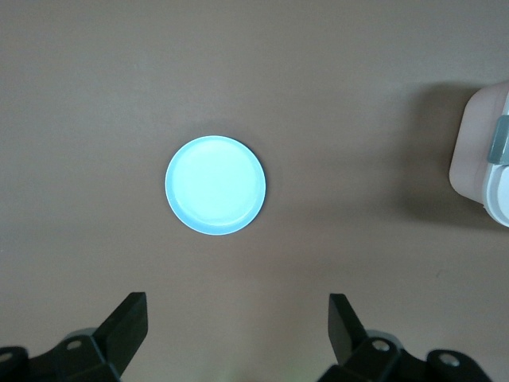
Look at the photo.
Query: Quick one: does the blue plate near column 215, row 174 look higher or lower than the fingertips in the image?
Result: higher
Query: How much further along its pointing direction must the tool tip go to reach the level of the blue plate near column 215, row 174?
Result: 423 millimetres
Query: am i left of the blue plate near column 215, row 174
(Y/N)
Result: N
